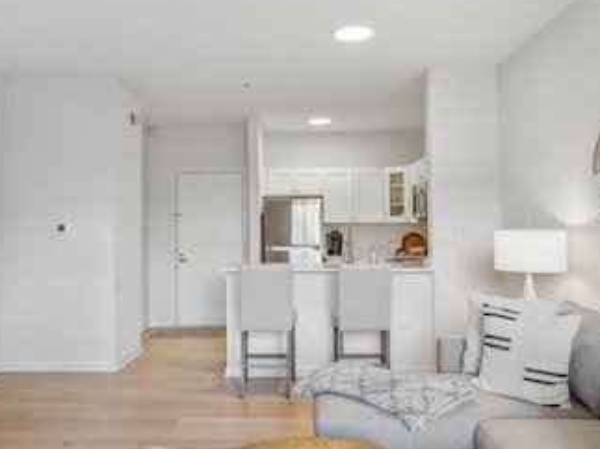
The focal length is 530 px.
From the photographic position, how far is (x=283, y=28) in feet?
11.7

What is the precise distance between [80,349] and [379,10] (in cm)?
352

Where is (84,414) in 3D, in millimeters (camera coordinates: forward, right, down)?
(3417, -1400, 1242)

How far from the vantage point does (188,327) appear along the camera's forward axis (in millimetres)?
6631

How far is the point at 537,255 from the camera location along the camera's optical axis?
3057 mm

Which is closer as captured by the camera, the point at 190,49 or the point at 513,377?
the point at 513,377

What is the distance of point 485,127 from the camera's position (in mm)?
4416

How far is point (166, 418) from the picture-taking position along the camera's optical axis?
3349mm

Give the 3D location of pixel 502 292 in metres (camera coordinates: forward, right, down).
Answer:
(4.24, 1.61, 0.55)

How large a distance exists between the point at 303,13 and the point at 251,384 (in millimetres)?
2696

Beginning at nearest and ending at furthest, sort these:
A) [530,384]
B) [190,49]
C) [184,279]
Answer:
[530,384]
[190,49]
[184,279]

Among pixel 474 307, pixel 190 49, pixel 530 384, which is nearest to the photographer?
pixel 530 384

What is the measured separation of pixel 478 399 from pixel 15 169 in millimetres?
4093

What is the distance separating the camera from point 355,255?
267 inches

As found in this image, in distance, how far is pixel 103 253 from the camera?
4.52 metres

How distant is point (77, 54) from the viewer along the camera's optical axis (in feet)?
13.3

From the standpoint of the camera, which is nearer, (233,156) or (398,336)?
(398,336)

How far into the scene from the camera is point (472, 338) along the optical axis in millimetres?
2694

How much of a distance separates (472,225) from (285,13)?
2.23 m

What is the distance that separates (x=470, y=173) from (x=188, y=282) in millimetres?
3806

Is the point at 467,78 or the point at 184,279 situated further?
the point at 184,279

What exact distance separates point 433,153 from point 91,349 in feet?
10.8

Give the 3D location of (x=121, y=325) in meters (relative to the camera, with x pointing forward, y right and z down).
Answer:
(4.67, -1.57, 0.90)
